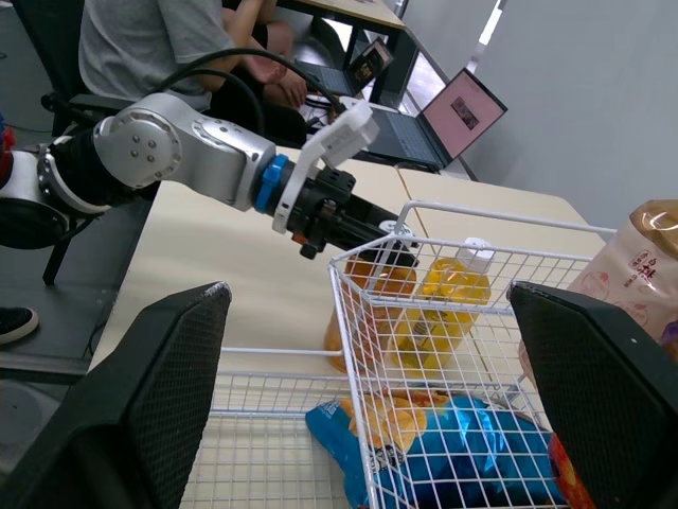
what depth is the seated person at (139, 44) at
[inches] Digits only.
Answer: 37
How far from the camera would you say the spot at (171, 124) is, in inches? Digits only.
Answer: 12
